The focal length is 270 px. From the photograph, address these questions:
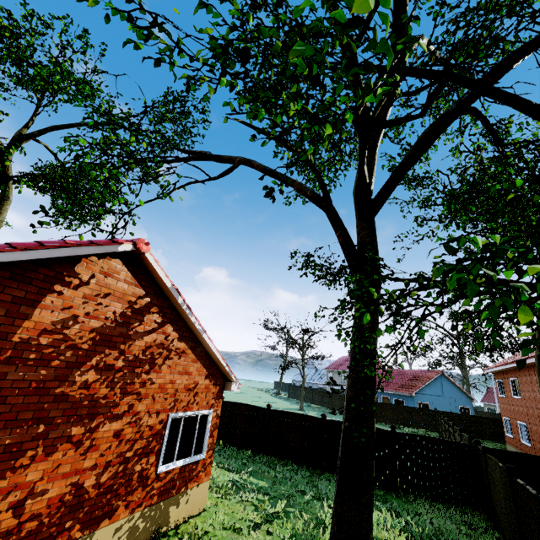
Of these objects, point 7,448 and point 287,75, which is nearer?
point 287,75

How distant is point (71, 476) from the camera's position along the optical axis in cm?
535

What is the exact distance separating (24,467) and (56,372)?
155 centimetres

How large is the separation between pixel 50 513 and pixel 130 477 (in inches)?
66.2

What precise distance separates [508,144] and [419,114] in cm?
486

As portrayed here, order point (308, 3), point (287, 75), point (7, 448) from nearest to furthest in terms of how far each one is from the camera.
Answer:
point (308, 3) < point (287, 75) < point (7, 448)

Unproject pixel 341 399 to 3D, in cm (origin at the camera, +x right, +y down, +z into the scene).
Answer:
(1051, 1910, 3981)

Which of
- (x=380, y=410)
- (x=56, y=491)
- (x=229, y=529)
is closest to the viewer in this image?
(x=56, y=491)

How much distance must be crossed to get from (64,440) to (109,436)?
0.97 meters

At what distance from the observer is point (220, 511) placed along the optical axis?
848 centimetres

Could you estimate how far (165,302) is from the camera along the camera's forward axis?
25.4 ft

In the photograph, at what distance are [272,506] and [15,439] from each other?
326 inches

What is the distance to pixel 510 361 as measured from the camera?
19031 mm

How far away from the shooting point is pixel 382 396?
39094 mm

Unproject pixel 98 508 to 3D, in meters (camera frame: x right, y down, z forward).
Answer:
(-3.66, 5.08, 5.76)

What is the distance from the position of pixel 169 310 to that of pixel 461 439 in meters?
17.1

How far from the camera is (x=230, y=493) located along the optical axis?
32.2ft

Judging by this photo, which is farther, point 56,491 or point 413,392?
point 413,392

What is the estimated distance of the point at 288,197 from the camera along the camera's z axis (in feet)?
54.4

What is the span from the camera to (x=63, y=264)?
17.9ft

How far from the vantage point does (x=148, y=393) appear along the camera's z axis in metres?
7.05

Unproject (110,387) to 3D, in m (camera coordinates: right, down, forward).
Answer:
(-3.63, 2.69, 6.17)

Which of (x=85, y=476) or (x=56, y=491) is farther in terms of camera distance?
(x=85, y=476)
